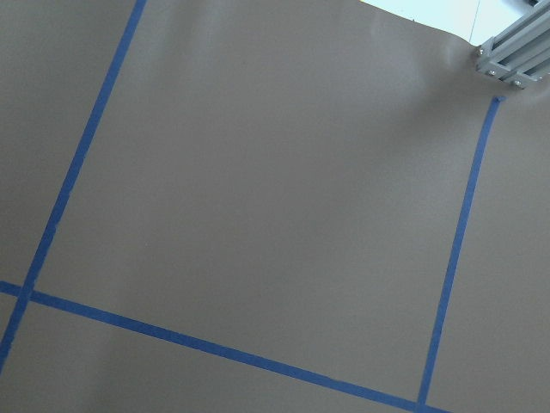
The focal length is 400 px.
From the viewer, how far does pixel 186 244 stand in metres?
0.393

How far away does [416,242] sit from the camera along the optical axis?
42.7 centimetres

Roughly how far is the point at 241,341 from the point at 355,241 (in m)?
0.153

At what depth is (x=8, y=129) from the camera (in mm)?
379

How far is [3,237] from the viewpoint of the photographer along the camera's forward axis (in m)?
0.369

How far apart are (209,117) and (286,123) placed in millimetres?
80

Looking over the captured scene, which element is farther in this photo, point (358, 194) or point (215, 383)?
point (358, 194)

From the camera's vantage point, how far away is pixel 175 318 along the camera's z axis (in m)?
0.384

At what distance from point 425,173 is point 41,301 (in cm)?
40.6

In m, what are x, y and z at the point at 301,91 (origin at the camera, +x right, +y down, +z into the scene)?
(0.027, -0.125, 0.426)

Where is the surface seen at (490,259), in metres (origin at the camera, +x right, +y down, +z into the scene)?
(0.235, 0.055, 0.437)

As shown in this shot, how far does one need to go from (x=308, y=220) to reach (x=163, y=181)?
0.496ft

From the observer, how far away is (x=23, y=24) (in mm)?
392

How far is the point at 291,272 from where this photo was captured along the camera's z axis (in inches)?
15.93

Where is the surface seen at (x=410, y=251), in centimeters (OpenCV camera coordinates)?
(14.3, 4.5, 42.5)

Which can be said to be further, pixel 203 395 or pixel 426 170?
pixel 426 170

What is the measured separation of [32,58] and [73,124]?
3.02 inches

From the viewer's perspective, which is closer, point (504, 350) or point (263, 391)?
point (263, 391)

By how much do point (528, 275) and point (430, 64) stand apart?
0.850ft

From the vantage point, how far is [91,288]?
1.232 feet

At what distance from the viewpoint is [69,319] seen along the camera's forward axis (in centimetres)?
37.0
